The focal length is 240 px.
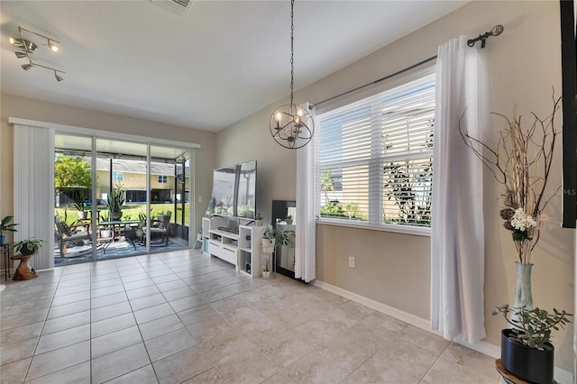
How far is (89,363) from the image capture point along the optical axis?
1.76m

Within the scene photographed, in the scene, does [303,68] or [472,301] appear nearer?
[472,301]

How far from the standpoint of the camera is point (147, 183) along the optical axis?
5.15m

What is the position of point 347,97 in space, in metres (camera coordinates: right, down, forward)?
(0.72, -1.14, 2.91)

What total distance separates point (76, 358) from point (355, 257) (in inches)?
104

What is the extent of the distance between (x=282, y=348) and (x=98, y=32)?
3376 mm

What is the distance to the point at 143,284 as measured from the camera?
3.34 metres

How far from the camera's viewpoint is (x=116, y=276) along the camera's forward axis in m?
3.68

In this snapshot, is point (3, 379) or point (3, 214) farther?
point (3, 214)

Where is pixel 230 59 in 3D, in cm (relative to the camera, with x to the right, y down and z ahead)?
(-68, -155, 280)

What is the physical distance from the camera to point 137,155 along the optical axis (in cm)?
512

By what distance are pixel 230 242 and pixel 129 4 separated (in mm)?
3457

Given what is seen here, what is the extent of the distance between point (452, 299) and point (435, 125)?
4.75 ft

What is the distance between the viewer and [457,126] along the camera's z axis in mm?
1945

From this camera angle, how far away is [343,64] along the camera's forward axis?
292cm

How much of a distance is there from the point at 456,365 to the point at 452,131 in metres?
1.78

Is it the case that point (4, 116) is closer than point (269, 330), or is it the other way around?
point (269, 330)

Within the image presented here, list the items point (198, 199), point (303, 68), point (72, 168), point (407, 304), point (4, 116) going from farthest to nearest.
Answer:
point (198, 199), point (72, 168), point (4, 116), point (303, 68), point (407, 304)

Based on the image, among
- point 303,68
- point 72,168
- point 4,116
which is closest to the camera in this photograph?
point 303,68

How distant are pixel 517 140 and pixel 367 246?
159cm

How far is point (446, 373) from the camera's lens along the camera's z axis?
168cm

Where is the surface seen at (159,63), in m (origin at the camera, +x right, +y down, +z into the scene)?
(-1.56, -1.55, 2.90)

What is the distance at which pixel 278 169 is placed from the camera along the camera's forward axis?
13.0 feet
